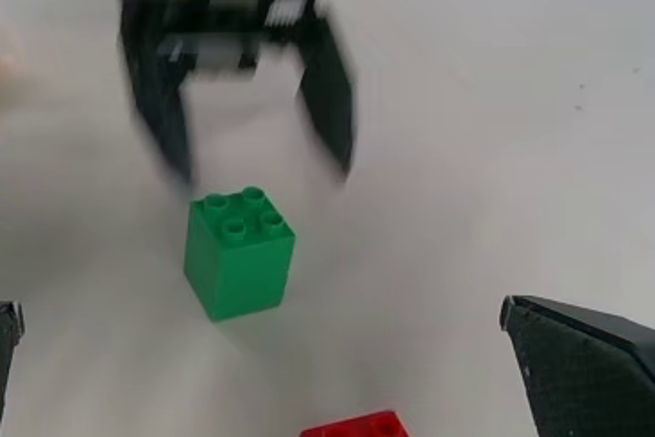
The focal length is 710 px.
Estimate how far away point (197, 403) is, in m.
0.243
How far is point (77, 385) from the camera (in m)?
0.242
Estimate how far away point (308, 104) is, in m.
0.269
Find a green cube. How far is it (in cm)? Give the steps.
Pixel: (240, 242)
Opposite edges: (229, 196), (250, 313)
Span in the image = √((250 - 229)² + (313 - 196)²) = 119 px
True span ≈ 4.6 cm
Depth = focal length × true span / span in the image = 710 × 4.6 / 119 = 27.4 cm
